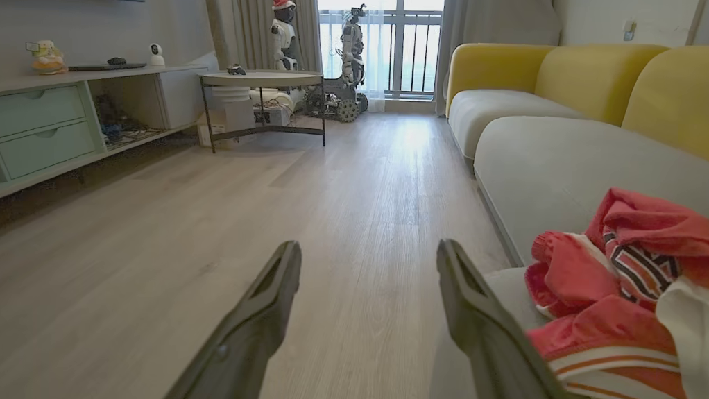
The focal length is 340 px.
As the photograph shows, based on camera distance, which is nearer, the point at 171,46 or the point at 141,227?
the point at 141,227

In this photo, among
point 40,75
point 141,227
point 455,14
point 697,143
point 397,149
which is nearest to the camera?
point 697,143

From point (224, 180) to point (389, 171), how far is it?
878 millimetres

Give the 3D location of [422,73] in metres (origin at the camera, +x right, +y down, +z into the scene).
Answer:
(0.758, -1.401, 3.773)

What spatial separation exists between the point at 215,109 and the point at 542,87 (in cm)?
224.0

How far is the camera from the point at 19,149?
127.8 cm

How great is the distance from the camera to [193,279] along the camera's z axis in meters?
1.022

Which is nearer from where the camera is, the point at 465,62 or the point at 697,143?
the point at 697,143

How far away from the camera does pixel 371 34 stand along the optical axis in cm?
354.1

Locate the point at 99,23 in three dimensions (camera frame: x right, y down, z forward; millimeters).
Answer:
(-1525, -1055, 2044)

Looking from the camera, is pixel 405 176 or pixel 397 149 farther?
pixel 397 149

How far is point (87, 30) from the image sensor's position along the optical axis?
1.970 m

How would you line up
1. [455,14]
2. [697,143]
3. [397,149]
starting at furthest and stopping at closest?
[455,14], [397,149], [697,143]

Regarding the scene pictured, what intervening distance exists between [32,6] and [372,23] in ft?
8.793

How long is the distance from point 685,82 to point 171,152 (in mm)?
2602

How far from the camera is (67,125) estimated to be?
4.751 ft

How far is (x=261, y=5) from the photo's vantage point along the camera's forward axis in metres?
3.276

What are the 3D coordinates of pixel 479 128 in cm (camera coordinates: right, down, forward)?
(63.4, -36.1, 171.6)

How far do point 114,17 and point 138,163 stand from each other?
96.0cm

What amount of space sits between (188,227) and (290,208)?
1.288ft

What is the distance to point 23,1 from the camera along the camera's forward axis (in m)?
1.648

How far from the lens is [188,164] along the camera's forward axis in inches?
80.38

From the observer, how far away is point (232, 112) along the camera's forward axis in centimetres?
226.9
